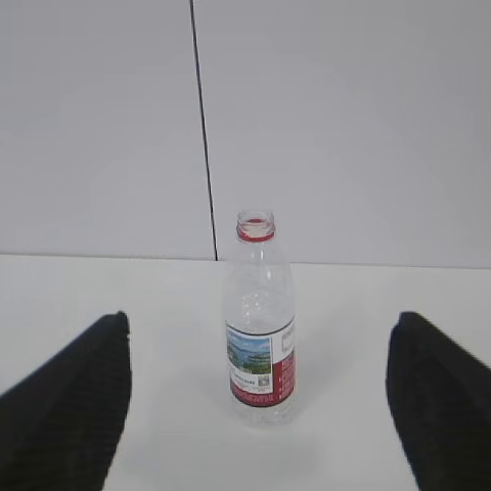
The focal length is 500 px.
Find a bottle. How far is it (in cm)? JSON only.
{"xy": [259, 292], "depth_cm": 40.5}
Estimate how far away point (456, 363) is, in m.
0.089
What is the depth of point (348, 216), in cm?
66.4
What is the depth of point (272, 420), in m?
0.472
